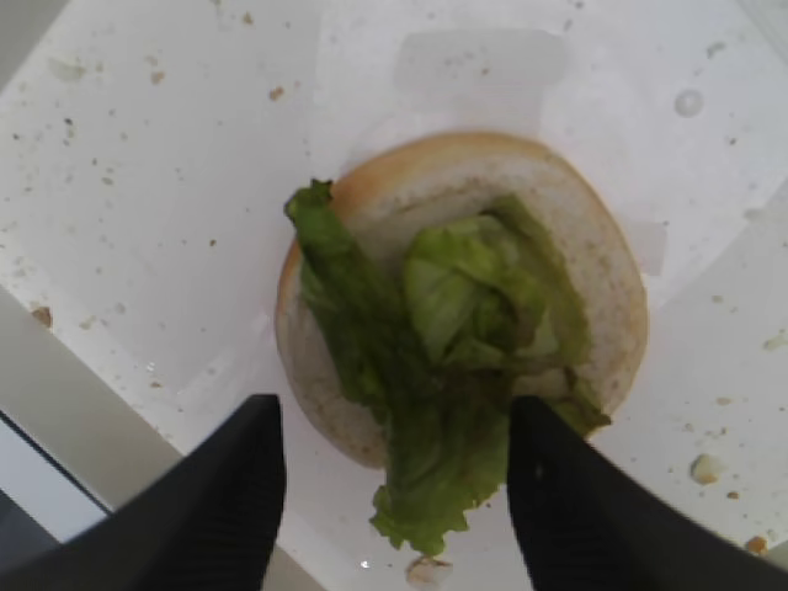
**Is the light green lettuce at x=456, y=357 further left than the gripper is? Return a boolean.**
false

